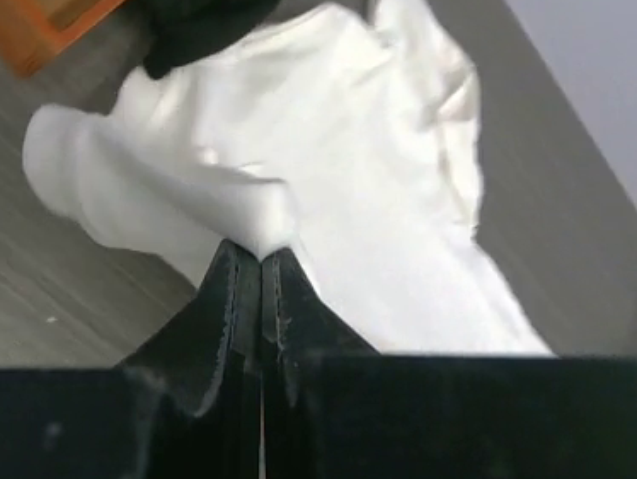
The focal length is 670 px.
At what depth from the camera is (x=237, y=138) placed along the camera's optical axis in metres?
0.378

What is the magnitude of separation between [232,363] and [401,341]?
1.291 feet

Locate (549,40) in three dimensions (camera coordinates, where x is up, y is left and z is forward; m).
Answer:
(0.192, -0.221, 0.641)

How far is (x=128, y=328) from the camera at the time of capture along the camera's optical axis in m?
0.345

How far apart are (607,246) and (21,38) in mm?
614

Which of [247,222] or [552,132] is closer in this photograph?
[247,222]

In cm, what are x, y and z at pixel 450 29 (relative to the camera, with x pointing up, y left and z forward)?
(17.9, -11.2, 56.4)

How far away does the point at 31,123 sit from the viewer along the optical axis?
31.4cm

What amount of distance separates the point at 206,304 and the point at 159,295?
0.862 ft

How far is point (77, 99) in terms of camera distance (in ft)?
1.099

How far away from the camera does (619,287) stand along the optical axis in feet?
2.372

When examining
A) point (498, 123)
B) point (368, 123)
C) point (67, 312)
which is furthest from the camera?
point (498, 123)

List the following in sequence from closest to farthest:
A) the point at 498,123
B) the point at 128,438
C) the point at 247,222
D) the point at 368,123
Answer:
the point at 128,438 < the point at 247,222 < the point at 368,123 < the point at 498,123

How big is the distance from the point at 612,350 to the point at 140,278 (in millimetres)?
526

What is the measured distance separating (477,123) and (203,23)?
27.7 cm

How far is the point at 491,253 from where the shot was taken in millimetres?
572

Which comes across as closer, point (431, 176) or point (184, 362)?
point (184, 362)

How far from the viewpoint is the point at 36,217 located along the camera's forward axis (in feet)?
1.039

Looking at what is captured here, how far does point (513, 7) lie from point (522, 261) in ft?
0.788

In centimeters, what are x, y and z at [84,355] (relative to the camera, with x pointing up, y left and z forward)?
(-5.7, 11.6, 32.8)

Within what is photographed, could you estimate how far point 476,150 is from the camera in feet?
1.876

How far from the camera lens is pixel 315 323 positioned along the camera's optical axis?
98 mm

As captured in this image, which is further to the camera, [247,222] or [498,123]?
[498,123]
